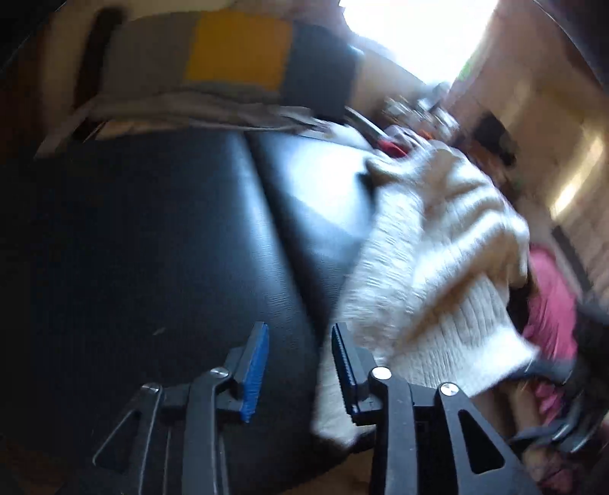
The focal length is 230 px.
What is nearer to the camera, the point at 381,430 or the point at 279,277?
the point at 381,430

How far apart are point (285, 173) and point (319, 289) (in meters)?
0.208

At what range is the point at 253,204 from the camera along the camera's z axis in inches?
10.82

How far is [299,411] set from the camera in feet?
0.479

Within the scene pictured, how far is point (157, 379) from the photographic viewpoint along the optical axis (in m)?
0.129

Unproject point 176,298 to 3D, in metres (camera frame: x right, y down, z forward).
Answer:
(-0.103, 0.029, 0.173)

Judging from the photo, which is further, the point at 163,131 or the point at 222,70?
the point at 222,70

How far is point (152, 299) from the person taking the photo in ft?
0.540

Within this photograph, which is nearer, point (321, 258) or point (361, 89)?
point (321, 258)

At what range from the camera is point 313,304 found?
0.209 metres

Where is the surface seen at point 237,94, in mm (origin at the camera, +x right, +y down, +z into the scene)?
(-225, -607, 647)

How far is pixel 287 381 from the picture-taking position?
6.25 inches

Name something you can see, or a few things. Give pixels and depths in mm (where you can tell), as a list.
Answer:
- cream ribbed knit sweater [437,259]
- black leather seat [171,236]: 209 mm
- bright window [414,30]
- pink garment [551,304]

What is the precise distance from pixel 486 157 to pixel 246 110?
2229mm

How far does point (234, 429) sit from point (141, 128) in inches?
29.39

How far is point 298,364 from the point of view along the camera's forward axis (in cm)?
17.0

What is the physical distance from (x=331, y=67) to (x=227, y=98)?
0.516m

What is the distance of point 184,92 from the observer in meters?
0.547
